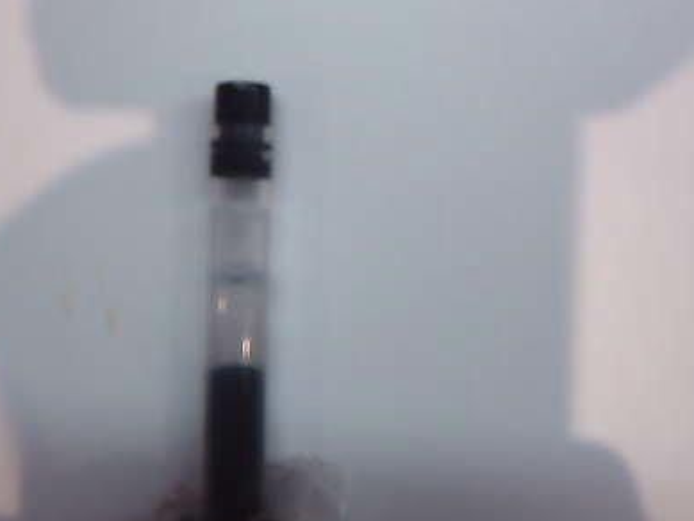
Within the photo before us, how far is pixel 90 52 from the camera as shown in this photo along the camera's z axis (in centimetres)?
10.3

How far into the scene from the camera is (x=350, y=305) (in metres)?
0.103

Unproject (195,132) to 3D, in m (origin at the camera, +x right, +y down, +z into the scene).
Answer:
(-0.020, -0.016, 0.103)

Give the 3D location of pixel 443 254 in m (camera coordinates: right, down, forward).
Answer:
(0.012, -0.001, 0.102)

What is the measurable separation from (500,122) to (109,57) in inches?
1.99

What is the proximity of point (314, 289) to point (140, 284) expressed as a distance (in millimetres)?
23

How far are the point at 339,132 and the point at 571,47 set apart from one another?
30 mm

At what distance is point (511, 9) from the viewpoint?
0.321 feet

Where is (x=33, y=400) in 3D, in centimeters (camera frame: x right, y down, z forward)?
(-4.2, 1.9, 10.9)

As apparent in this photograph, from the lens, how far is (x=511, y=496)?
104 mm

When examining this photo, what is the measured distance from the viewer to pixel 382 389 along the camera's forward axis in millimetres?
104

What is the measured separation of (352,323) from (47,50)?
5.3 centimetres

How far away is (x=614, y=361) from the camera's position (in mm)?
101

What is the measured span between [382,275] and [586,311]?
0.082ft

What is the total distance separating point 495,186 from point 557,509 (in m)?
0.041

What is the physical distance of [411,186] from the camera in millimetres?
101

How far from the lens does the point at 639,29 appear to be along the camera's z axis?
0.097m

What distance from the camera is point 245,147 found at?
99 millimetres
